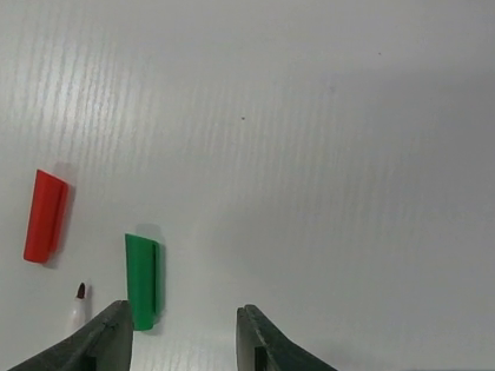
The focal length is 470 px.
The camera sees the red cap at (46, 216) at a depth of 20.9 centimetres.
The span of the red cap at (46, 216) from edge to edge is 1.5 centimetres.
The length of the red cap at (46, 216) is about 4.0 centimetres.
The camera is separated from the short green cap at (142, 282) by 19.9 centimetres.
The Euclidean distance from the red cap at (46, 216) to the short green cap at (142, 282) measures 5.4 centimetres.
